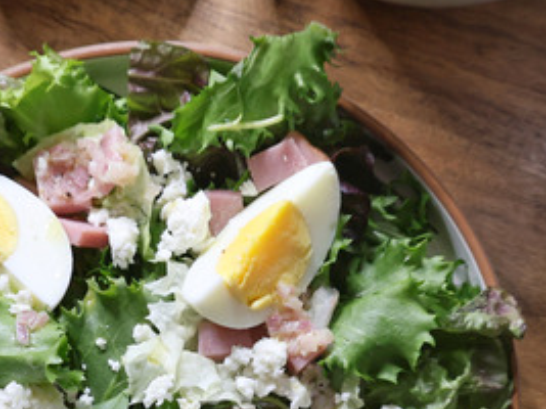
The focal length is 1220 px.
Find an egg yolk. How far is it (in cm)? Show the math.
Position in the image: (266, 254)
Opposite edges: (238, 295), (299, 209)
Size in the image = sqrt((299 - 238)**2 + (295 - 209)**2) = 105 px
Physical size ~ 2.8 cm
Depth = focal length * physical size / size in the image = 1220 * 2.8 / 105 = 32.5 cm
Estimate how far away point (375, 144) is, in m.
0.35
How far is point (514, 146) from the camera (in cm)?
35.9
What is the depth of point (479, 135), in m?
0.36
